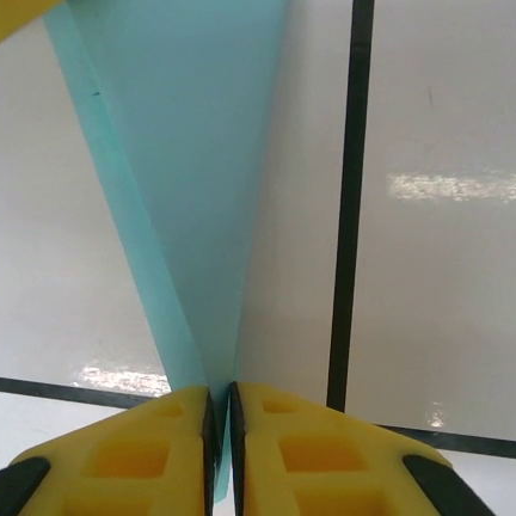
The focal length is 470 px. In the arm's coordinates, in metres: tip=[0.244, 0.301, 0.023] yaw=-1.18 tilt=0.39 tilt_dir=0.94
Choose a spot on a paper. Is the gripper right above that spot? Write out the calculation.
Paper: pixel (191, 123)
Going straight down, the gripper lands at: (232, 387)
Error right in the image ≈ -0.007 m
Error up in the image ≈ 0.056 m
Image right, in the arm's axes = (cos(yaw), sin(yaw)) = (cos(-1.18), sin(-1.18)) = (0.381, -0.925)
Image up, in the arm's axes = (-sin(yaw), cos(yaw)) = (0.925, 0.381)
Move = error right × image right + error up × image up = -0.007 × (0.381, -0.925) + 0.056 × (0.925, 0.381) = (0.049, 0.028) m
Target = tip + move = (0.244, 0.301) + (0.049, 0.028) = (0.293, 0.329) m
Distance to move = √(0.049² + 0.028²) = 0.056 m
Lined up (within 0.02 m)? 0.056 ≥ 0.02, so no
